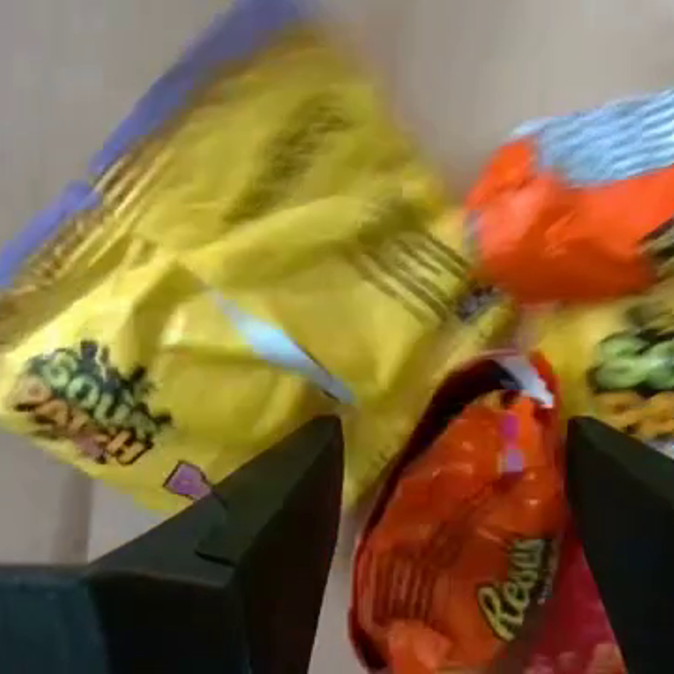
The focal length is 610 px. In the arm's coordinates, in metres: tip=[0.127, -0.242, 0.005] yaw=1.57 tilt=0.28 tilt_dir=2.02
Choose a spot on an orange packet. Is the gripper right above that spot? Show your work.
Orange packet: at (463, 515)
Going straight down, the gripper lands at: (462, 448)
Offset right in the image ≈ -0.002 m
Offset up in the image ≈ -0.010 m
Image right, in the arm's axes = (cos(yaw), sin(yaw)) = (cos(1.57), sin(1.57)) = (0.001, 1.000)
Image up, in the arm's axes = (-sin(yaw), cos(yaw)) = (-1.000, 0.001)
Move = offset right × image right + offset up × image up = -0.002 × (0.001, 1.000) + (-0.010) × (-1.000, 0.001) = (0.010, -0.002) m
Target = tip + move = (0.127, -0.242) + (0.010, -0.002) = (0.137, -0.244) m
Length of the move = √(0.010² + (-0.002)²) = 0.010 m
Lined up (within 0.02 m)? 0.010 < 0.02, so yes
